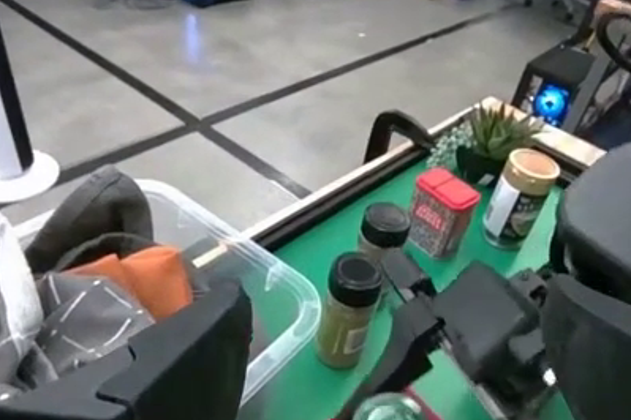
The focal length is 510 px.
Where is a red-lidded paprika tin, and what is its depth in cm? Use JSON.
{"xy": [446, 199], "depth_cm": 55.2}
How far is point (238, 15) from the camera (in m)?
3.423
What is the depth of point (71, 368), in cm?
26.6
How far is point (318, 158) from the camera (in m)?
2.257
